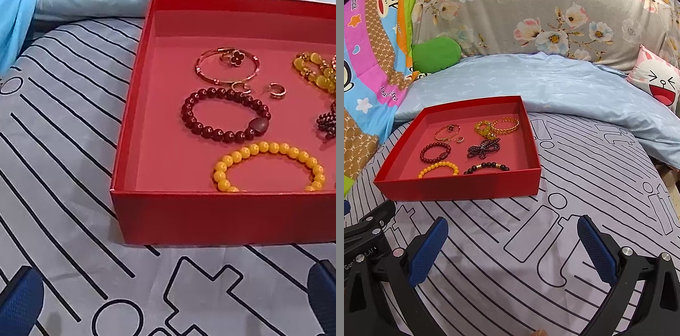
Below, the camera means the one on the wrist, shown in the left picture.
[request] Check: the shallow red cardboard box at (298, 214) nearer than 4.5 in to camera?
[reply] Nope
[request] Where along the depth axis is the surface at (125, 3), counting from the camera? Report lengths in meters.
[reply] The camera is 0.353 m from the surface at (125, 3).
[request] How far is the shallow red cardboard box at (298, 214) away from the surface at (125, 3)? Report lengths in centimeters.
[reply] Somewhere around 29.8 cm.
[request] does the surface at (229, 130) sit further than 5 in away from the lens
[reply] Yep
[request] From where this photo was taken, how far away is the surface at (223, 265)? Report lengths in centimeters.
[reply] Maybe 18.3 cm.
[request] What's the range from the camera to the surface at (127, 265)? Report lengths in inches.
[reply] It's about 7.3 in away.
